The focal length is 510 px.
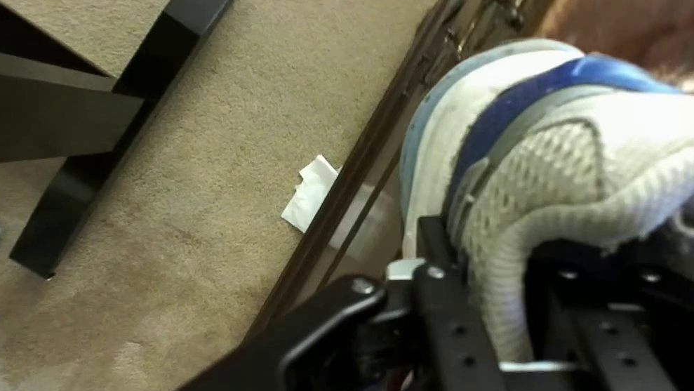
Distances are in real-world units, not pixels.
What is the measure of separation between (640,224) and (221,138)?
2.963 feet

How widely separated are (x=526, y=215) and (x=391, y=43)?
867mm

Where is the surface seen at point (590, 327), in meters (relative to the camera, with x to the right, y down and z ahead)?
(0.047, 0.025, 0.097)

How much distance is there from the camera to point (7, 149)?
534mm

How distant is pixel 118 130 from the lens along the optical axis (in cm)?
79.0

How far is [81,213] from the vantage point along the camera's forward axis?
2.811ft

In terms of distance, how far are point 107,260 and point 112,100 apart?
0.40 m

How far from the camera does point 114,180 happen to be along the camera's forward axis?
2.884ft

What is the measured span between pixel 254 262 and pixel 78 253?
0.32 meters

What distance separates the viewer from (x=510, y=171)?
0.12 meters

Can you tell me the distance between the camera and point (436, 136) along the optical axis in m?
0.16

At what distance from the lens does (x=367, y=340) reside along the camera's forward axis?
0.12 metres

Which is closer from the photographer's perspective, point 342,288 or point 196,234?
point 342,288

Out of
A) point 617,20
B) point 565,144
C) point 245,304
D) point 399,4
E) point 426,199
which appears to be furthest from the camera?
point 245,304

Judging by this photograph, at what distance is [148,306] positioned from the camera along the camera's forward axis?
3.267 feet

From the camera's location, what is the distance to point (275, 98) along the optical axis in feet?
3.08

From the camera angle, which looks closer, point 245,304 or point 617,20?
point 617,20

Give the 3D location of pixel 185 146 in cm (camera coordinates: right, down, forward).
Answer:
(-29.3, -9.0, 94.8)

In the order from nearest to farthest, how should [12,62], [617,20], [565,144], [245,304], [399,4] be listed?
1. [565,144]
2. [617,20]
3. [12,62]
4. [399,4]
5. [245,304]

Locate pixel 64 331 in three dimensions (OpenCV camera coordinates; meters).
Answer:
(-0.532, 0.257, 0.999)

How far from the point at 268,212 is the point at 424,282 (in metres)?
0.87

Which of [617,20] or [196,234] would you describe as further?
[196,234]

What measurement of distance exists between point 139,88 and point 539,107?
78.3 cm
